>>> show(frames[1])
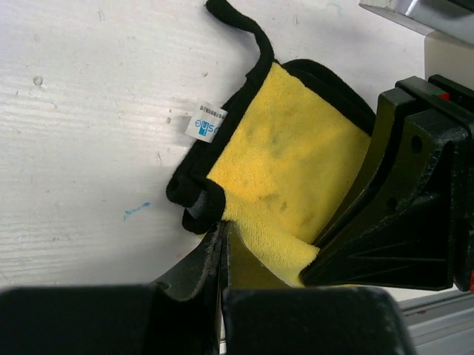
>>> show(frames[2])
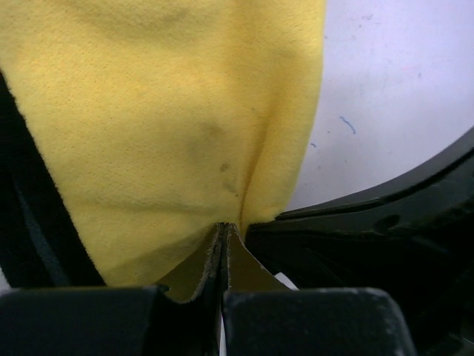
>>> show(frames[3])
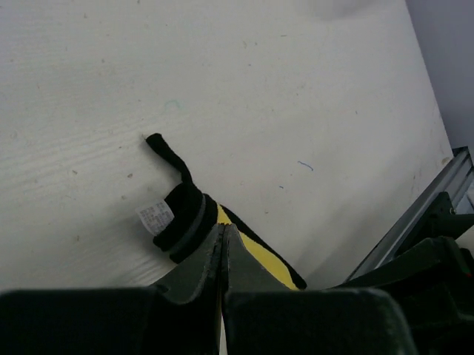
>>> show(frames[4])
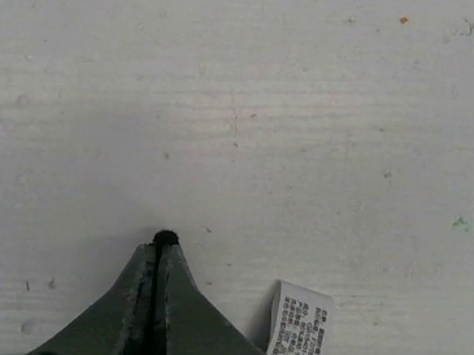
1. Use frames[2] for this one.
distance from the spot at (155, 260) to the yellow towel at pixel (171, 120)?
approximately 6.7 cm
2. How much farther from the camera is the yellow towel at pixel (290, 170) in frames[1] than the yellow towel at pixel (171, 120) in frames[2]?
5.1 cm
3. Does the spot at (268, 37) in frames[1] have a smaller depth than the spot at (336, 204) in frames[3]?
yes
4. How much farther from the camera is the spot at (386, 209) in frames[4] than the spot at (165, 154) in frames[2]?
4.2 cm
